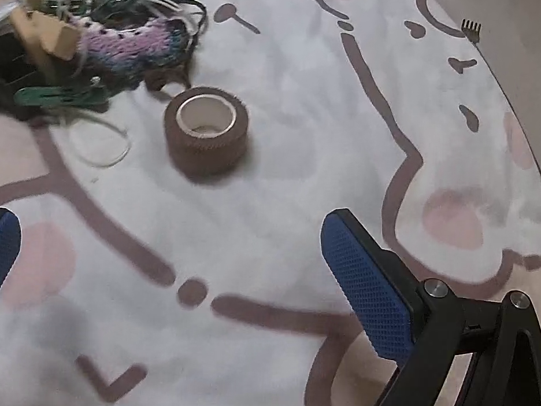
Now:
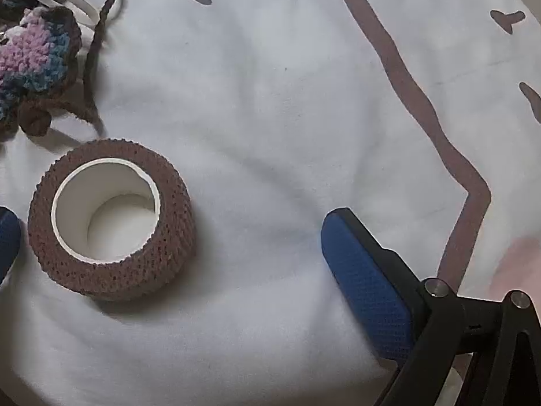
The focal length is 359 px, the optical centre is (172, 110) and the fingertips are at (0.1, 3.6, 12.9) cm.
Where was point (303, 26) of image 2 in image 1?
[314, 50]
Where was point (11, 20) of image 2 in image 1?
[135, 22]
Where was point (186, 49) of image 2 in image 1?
[244, 55]
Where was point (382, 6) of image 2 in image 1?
[367, 46]
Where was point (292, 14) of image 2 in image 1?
[308, 43]
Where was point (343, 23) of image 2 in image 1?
[338, 53]
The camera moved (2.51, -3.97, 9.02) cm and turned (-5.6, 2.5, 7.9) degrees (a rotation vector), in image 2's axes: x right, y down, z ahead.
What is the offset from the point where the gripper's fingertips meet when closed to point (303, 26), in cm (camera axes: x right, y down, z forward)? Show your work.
In image 1: (314, 50)
Lens distortion: too large to triangulate
Depth ≈ 14.0 cm
Right of the camera ≈ 5.5 cm
Down from the camera ≈ -3.5 cm
From the fingertips = (right, down, depth) - fingertips = (5.5, -3.5, 14.0) - (0.1, 3.6, 12.9) = (5.4, -7.1, 1.1) cm
Between the fingers? no
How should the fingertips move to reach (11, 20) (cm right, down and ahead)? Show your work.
In image 1: (135, 22)
Lens distortion: too large to triangulate
Depth ≈ 13.8 cm
Right of the camera ≈ -6.9 cm
Down from the camera ≈ -3.8 cm
From the fingertips = (right, down, depth) - fingertips = (-6.9, -3.8, 13.8) - (0.1, 3.6, 12.9) = (-7.0, -7.4, 0.9) cm
Between the fingers? no
